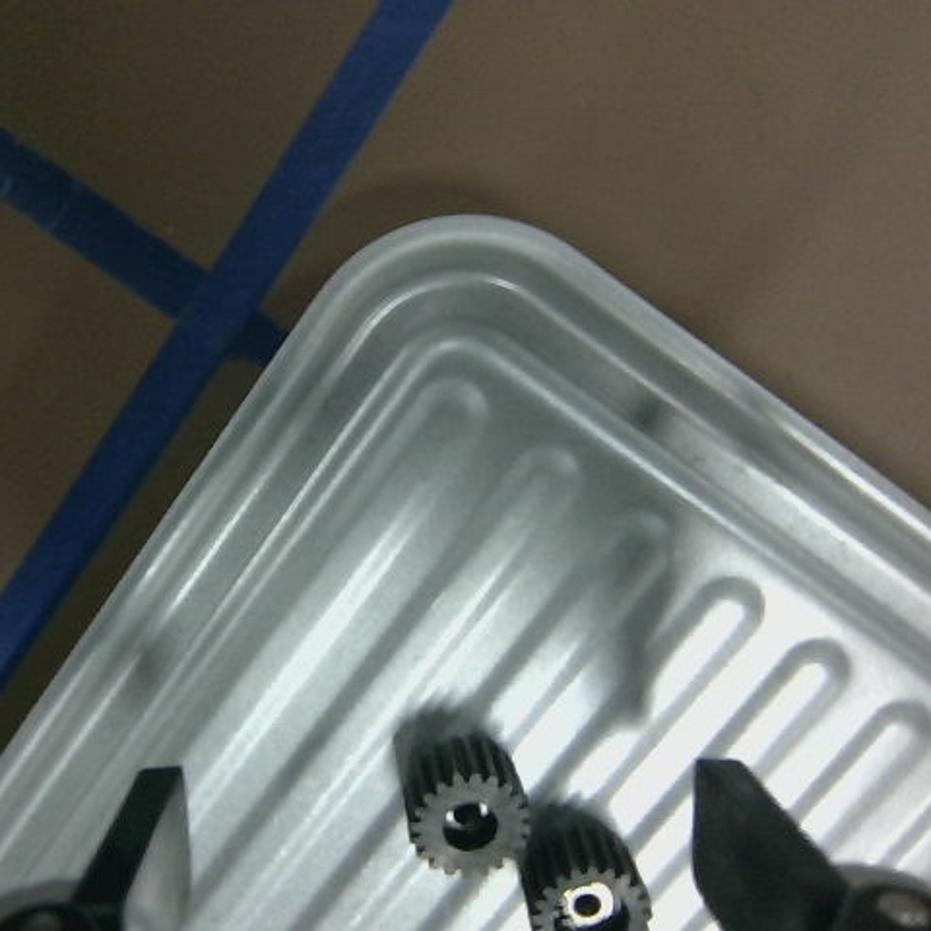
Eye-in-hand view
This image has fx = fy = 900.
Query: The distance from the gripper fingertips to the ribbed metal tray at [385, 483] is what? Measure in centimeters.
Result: 5.7 cm
